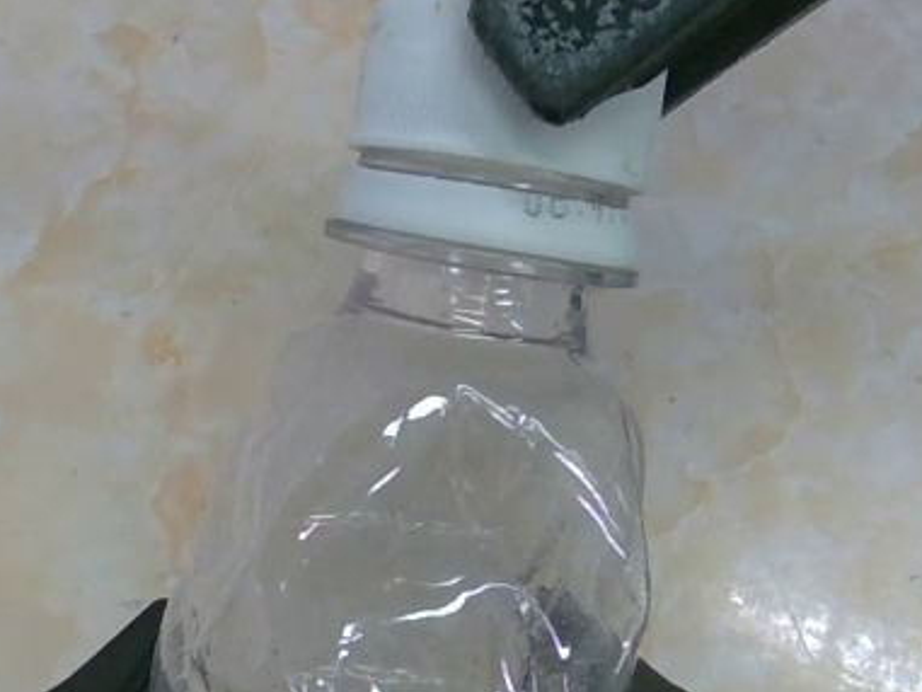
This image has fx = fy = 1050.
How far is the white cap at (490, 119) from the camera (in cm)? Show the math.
Physical span ≈ 2.7 cm
Endpoints: (359, 95), (649, 149)
Span in pixels = √((649 - 359)² + (149 - 95)²) = 295 px
Distance from the camera = focal length · physical span / span in pixels = 1050 · 2.7 / 295 = 9.6 cm
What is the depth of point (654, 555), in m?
0.246
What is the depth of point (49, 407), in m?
0.282
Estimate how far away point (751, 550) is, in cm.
24.4
